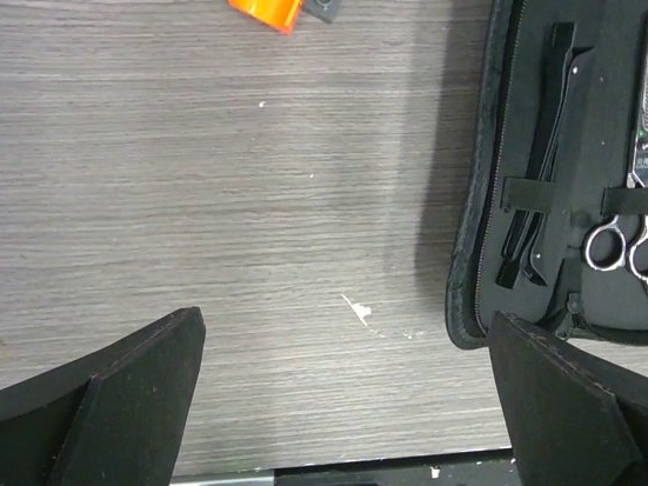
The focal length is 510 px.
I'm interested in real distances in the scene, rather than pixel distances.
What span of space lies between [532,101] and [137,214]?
0.214m

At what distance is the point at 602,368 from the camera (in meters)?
0.092

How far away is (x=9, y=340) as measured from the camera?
0.289 meters

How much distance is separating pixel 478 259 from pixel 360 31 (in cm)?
13.4

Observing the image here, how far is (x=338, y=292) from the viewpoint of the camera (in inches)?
11.60

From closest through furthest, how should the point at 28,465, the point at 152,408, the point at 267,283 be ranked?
the point at 28,465, the point at 152,408, the point at 267,283

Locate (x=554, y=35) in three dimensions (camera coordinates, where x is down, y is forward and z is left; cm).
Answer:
(-9.9, 23.7, -11.0)

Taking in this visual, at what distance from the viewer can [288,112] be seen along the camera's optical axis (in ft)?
0.900

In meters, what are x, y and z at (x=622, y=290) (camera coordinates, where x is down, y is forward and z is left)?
(0.029, 0.297, -0.182)

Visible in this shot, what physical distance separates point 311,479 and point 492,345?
0.218 meters

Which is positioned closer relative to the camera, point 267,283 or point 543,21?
point 543,21

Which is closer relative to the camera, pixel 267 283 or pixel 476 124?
pixel 476 124

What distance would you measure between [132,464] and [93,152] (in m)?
0.211

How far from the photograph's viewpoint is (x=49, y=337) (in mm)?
290

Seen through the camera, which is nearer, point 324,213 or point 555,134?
point 555,134

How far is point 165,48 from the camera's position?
26.5 centimetres

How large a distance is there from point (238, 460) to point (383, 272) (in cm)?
14.7

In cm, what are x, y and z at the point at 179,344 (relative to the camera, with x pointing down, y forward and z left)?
(2.5, 12.9, 3.6)

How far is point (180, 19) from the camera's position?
263mm

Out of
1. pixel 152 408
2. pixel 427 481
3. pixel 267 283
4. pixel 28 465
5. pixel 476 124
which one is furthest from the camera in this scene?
pixel 427 481

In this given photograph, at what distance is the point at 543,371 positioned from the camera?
0.338 feet

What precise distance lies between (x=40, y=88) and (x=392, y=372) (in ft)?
0.806

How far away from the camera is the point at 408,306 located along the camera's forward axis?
299 millimetres
